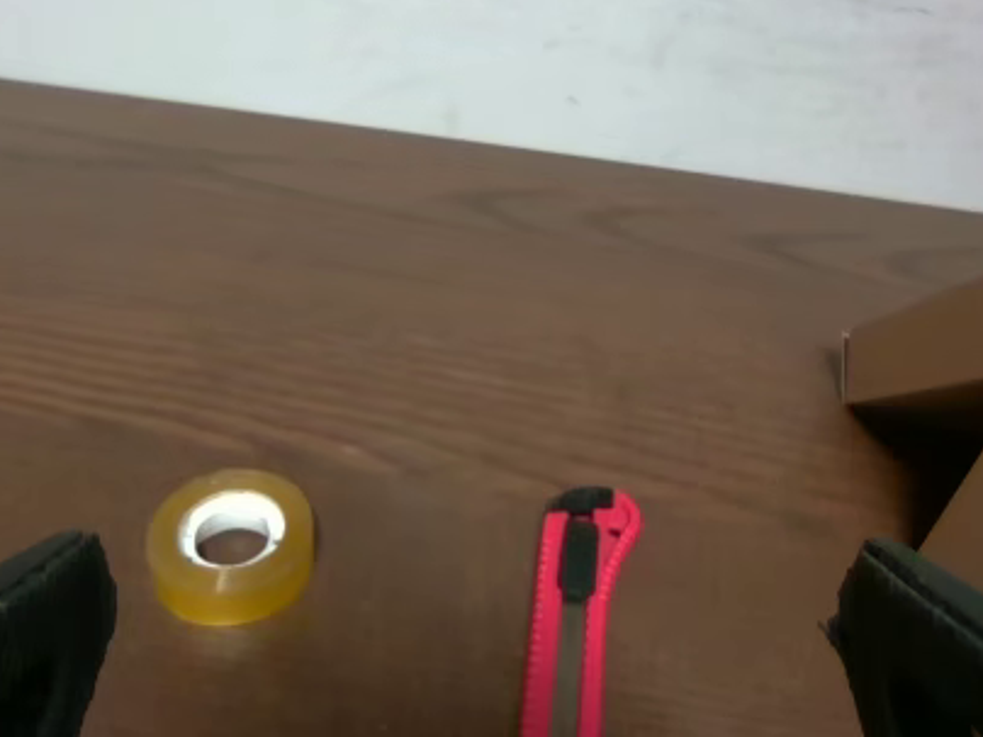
[request] Width of the tape roll greater than 32 mm? Return JSON.
[reply] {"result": true}
